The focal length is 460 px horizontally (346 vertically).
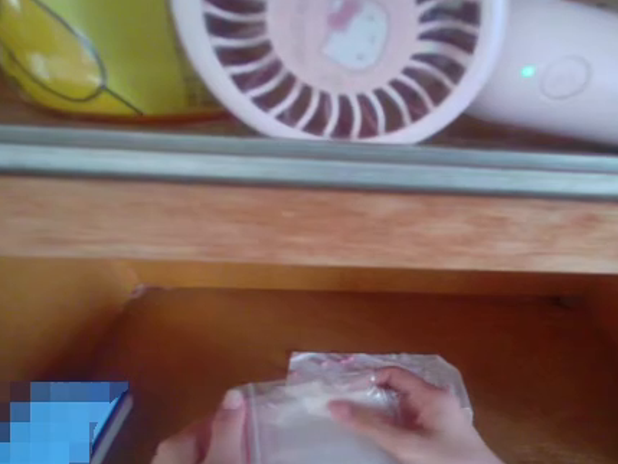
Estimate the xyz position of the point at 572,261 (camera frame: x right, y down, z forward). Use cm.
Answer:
(6.3, 0.8, 10.2)

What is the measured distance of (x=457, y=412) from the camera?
0.814 ft

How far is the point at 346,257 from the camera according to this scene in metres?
0.108

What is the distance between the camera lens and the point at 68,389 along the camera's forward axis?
0.347 m

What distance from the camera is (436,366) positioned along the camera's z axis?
43.3 cm

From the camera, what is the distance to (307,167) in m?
0.099

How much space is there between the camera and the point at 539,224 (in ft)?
0.317

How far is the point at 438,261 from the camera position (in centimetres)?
10.6

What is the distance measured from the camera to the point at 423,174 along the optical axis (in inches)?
3.78

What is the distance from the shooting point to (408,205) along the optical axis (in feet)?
0.322
